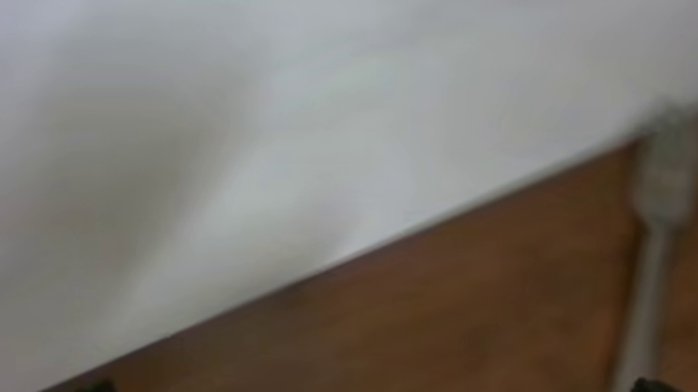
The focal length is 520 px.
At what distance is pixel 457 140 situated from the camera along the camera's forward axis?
0.251 meters

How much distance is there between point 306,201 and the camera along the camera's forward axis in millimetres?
249

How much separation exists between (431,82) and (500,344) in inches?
4.90

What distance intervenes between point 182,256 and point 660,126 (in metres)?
0.255

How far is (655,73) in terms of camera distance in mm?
261

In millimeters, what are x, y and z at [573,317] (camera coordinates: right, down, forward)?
(105, 57, 238)

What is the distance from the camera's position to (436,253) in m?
0.269

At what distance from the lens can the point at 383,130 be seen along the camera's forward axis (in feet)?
0.767

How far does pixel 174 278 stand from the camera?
9.98 inches

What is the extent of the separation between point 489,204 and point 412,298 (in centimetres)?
6.6

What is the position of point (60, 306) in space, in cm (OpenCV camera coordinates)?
(-13.2, 5.1, 24.3)

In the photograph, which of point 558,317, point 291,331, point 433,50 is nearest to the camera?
point 433,50

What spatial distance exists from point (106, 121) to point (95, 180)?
2.8cm

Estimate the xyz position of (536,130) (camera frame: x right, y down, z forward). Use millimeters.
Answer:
(95, -33, 261)

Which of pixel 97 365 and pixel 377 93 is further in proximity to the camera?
pixel 97 365

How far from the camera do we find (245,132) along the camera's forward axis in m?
0.212

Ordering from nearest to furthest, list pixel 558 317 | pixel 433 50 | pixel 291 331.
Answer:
pixel 433 50 → pixel 558 317 → pixel 291 331

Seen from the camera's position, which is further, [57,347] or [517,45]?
[57,347]

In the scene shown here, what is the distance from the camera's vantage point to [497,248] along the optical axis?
263 millimetres

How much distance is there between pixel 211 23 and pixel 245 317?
0.155 meters

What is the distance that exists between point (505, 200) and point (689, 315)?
0.329 feet

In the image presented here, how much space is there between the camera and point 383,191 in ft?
0.852

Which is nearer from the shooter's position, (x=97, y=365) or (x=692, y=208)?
(x=692, y=208)
